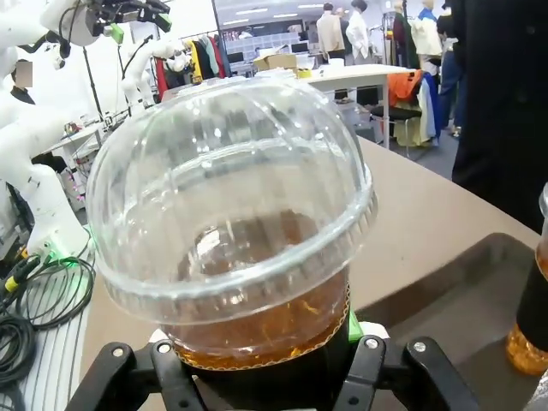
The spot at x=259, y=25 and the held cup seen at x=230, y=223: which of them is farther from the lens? the spot at x=259, y=25
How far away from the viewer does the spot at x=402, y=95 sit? 2708 mm
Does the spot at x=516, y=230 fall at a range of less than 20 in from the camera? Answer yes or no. yes
